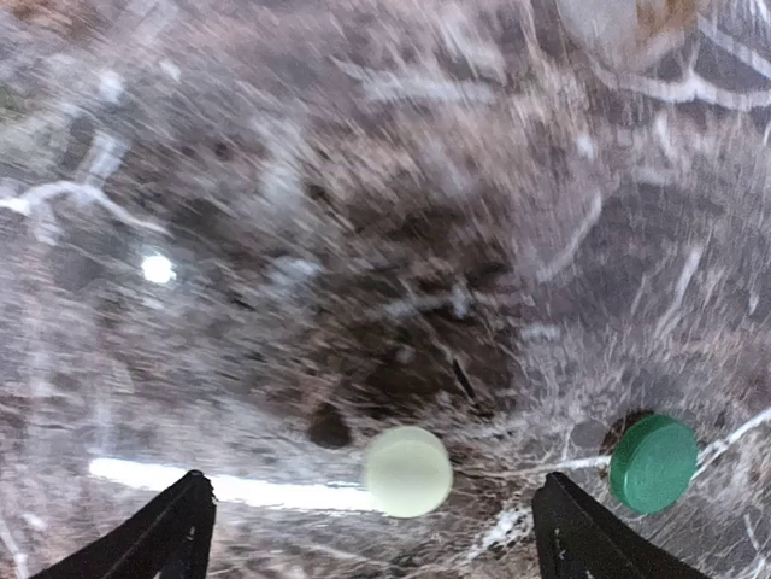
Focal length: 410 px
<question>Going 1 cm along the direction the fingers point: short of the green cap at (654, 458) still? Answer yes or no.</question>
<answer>Yes</answer>
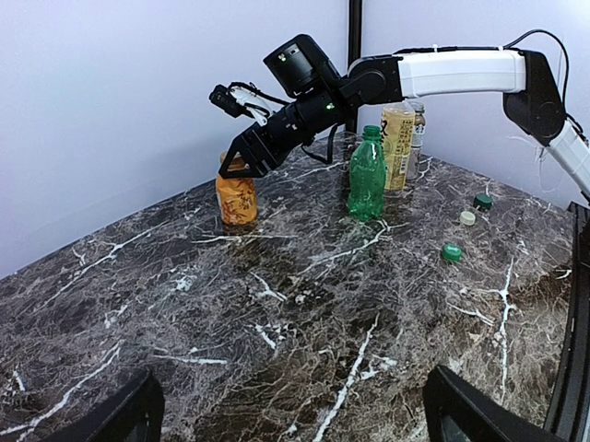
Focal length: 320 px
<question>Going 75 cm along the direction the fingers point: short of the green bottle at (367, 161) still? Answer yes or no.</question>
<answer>No</answer>
